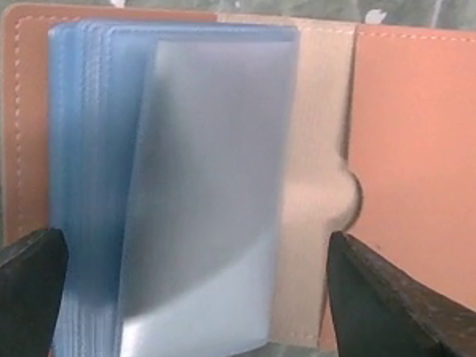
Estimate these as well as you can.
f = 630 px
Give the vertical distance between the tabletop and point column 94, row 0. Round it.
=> 0.00 meters
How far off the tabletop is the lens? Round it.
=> 0.16 meters
